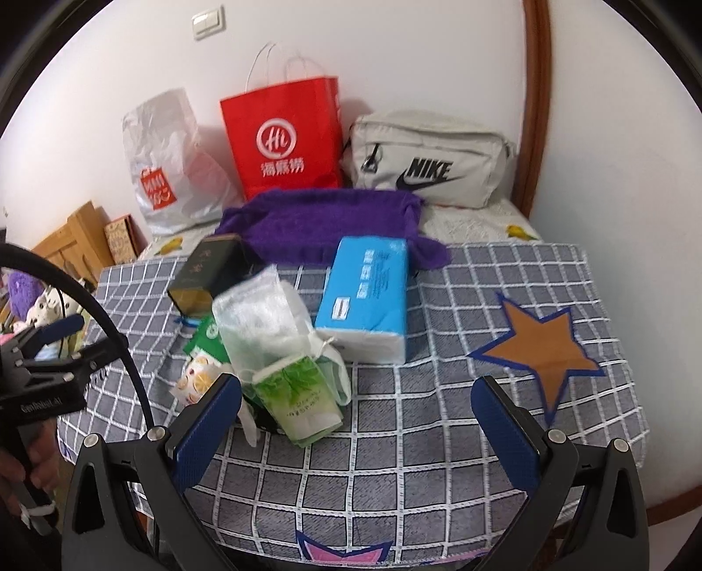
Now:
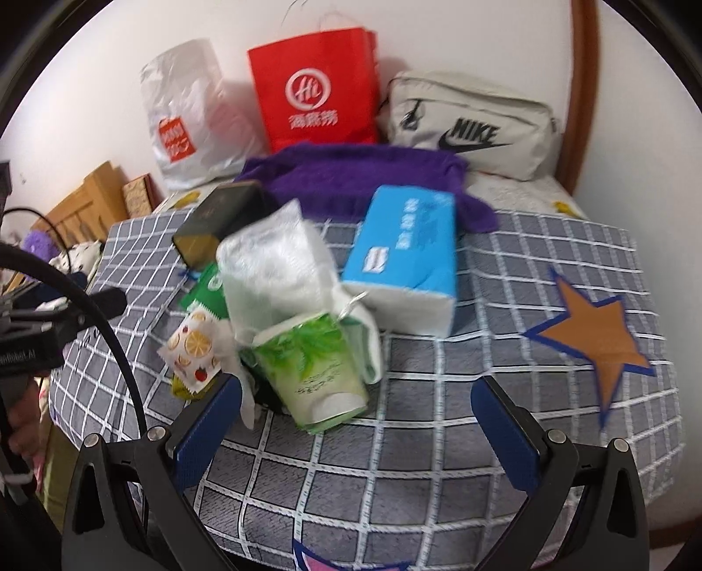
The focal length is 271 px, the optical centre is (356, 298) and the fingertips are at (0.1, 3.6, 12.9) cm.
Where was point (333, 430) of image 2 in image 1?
[318, 443]
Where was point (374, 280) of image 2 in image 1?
[340, 326]
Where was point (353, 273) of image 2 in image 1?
[324, 319]
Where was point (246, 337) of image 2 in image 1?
[245, 376]
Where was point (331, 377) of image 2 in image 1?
[313, 402]
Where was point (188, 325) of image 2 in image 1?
[193, 368]
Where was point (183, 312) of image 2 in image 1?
[184, 356]
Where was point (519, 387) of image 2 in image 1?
[465, 399]
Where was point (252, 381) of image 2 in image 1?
[251, 409]
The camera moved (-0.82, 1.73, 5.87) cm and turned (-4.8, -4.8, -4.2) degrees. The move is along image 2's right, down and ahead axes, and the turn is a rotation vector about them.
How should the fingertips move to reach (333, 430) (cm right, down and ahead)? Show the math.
Match in image 1: (318, 443)
Lens distortion: too large to triangulate
Depth by eye ≈ 18.0 cm
Right of the camera ≈ -1.6 cm
Down from the camera ≈ 9.6 cm
Offset = (right, down, depth) - fingertips = (-1.6, 9.6, 18.0) - (0.1, 3.6, 12.9) = (-1.7, 6.0, 5.1) cm
If I closed now, would that point be between the fingertips? no
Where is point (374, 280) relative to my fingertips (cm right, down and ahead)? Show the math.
Match in image 1: (340, 326)
Lens distortion: small
Without the rotation = (340, 326) rotated by (4.8, 4.8, 4.2) degrees = (362, 303)
Shift in y = 303 - 280 = 23 px
Pixels from centre = 303 - 298 = 5 px
Depth = (focal length × move down - pixels from centre × move ahead) / shift = (271 × 1.73 - 5 × 5.87) / 23 = (468.83 - 29.35) / 23 = 439.48 / 23 = 19.1 cm
Right of the camera = (x - centre x) × depth / focal length = (374 - 356) × 19.1 / 271 = 1.3 cm
Down from the camera = (y - centre y) × depth / focal length = (280 - 298) × 19.1 / 271 = -1.3 cm
Offset = (right, down, depth) - fingertips = (1.3, -1.3, 19.1) - (0.1, 3.6, 12.9) = (1.2, -4.9, 6.2) cm
If I closed now, would that point be between the fingertips? no
